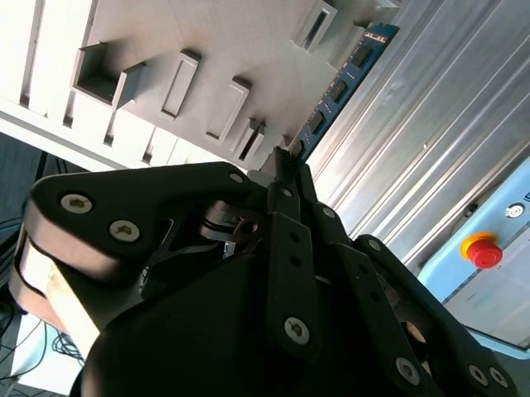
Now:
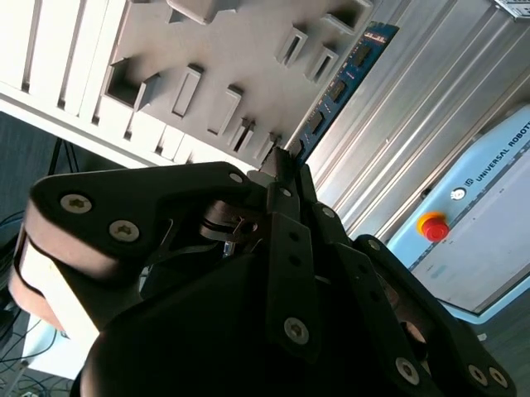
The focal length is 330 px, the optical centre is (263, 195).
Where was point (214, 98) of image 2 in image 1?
[215, 93]
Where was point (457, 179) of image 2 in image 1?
[514, 193]
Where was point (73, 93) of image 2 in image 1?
[38, 87]
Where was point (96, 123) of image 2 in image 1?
[69, 125]
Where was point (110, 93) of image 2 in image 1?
[81, 85]
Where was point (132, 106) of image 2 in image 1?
[110, 102]
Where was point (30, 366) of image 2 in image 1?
[19, 382]
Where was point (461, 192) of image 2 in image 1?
[519, 208]
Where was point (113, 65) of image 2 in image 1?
[84, 49]
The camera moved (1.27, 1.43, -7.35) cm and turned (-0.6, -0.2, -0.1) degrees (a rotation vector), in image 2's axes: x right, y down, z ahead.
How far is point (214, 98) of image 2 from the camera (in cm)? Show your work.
Match in image 1: (215, 93)
Lens distortion: small
Corrected for the turn = (215, 93) rotated by (0.6, 0.2, 0.1) degrees = (216, 89)
Disparity in y = 89 - 98 = -9 px, too small to triangulate
Depth by eye ~ 36.2 cm
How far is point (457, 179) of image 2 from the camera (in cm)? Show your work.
Match in image 1: (514, 193)
Lens distortion: small
Corrected for the turn = (514, 193) rotated by (0.6, 0.2, 0.1) degrees = (516, 190)
Disparity in x = 516 - 457 = 59 px
Pixels from centre = 516 - 263 = 253 px
Depth = (focal length * move right - pixels from centre * move ahead) / disparity = (330 * 1.27 - 253 * (-7.35)) / 59 = (419.1 - (-1859.55)) / 59 = 2278.65 / 59 = 38.6 cm
